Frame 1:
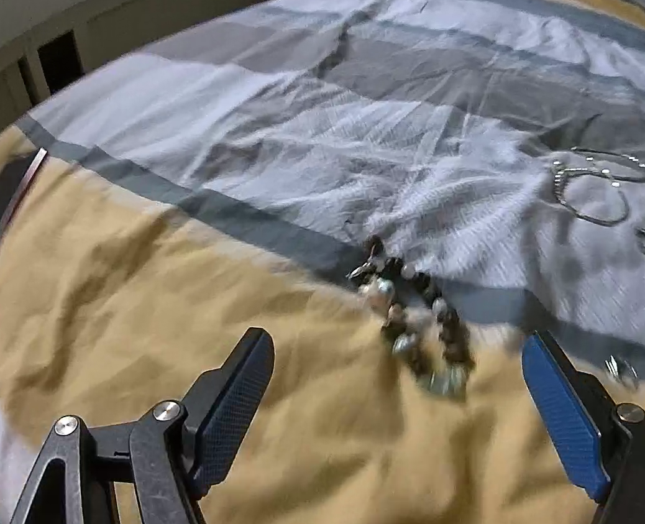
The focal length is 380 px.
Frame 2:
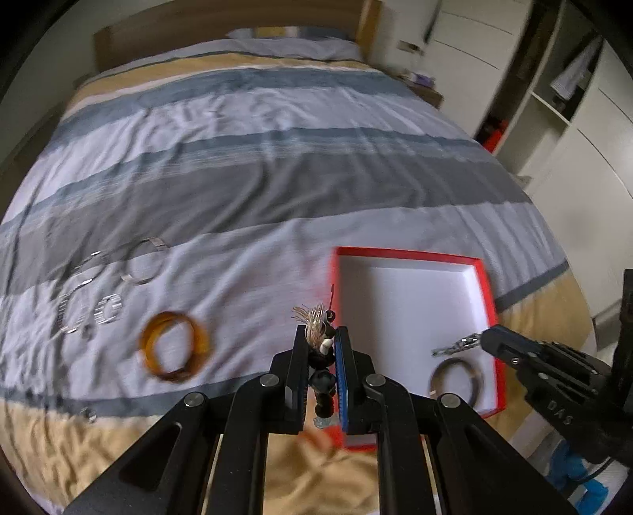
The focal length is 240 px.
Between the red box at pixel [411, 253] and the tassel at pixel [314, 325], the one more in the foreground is the tassel.
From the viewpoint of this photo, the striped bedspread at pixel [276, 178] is three hundred fifty-eight millimetres away.
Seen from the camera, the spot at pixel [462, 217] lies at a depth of three hundred seventy-five millimetres.
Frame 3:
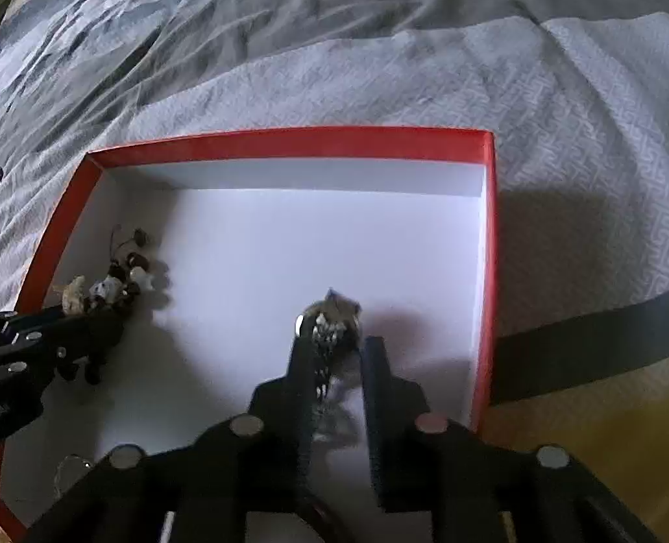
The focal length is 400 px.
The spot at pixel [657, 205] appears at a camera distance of one hundred twenty-three millimetres.
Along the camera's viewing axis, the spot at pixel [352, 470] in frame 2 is one hundred seventy-nine millimetres out.
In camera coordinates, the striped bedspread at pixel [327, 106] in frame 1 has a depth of three hundred twenty-one millimetres.
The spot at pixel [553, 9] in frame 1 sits six hundred sixty-eight millimetres from the camera.
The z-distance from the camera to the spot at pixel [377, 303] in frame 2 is two hundred seventy-seven millimetres.
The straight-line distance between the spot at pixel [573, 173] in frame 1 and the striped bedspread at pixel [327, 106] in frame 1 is two hundred seventeen millimetres.
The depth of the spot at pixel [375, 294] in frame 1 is one hundred ninety-two millimetres.
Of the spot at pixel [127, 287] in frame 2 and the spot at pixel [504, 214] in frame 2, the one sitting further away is the spot at pixel [504, 214] in frame 2.
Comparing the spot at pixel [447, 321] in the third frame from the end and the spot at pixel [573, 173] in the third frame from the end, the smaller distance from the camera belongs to the spot at pixel [447, 321] in the third frame from the end.
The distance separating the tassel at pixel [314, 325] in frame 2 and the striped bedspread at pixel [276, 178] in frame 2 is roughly three hundred six millimetres.
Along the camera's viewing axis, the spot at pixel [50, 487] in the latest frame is one hundred forty-five millimetres out.
